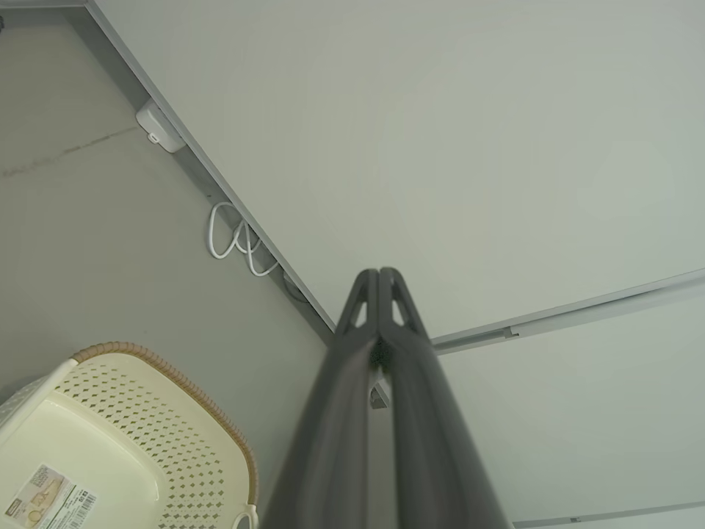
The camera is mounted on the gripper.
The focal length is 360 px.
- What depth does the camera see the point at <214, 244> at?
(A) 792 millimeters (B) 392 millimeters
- A
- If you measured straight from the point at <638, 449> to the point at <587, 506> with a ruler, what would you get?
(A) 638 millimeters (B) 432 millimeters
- B
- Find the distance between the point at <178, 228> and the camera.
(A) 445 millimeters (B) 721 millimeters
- B
